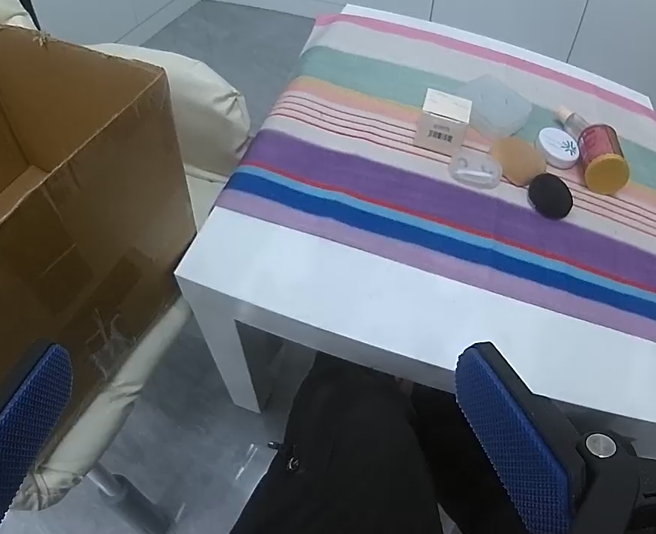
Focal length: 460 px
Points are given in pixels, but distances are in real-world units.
pixel [264, 317] to pixel [520, 248] dist: 0.25 m
camera-to-pixel [520, 248] distance: 0.42 m
pixel [164, 451] camera range: 0.72 m
